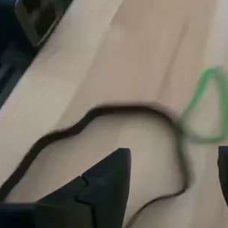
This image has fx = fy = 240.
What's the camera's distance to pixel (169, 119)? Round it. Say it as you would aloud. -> nineteen centimetres
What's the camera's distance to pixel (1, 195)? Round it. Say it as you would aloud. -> seventeen centimetres
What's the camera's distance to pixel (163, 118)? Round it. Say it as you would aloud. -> nineteen centimetres
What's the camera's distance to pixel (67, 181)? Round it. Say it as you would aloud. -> seventeen centimetres
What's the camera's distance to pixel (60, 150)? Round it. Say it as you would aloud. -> eighteen centimetres
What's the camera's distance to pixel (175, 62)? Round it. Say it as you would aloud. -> twenty-two centimetres
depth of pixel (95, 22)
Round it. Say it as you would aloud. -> twenty-three centimetres
